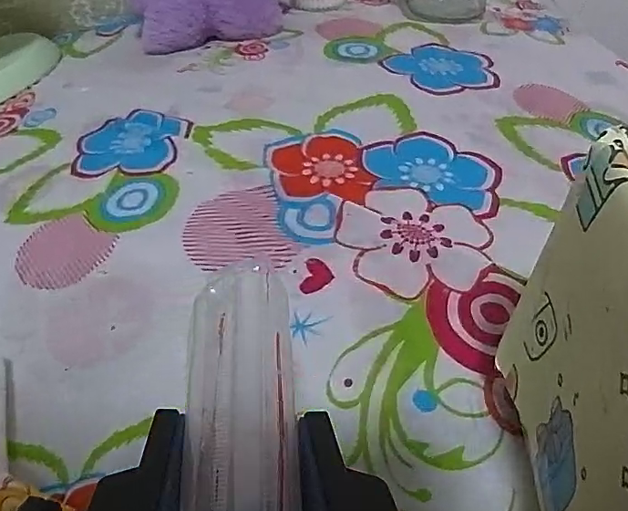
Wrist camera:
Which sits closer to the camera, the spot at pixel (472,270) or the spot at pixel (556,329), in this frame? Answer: Of the two, the spot at pixel (472,270) and the spot at pixel (556,329), the one nearest the camera is the spot at pixel (556,329).
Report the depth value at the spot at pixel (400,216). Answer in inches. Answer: The picture puts the spot at pixel (400,216) at a depth of 10.0 in.
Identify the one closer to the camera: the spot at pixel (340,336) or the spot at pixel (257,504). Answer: Of the spot at pixel (340,336) and the spot at pixel (257,504), nearest the camera position is the spot at pixel (257,504).
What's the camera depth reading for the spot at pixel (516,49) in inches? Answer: From where the picture was taken, the spot at pixel (516,49) is about 16.2 in away.
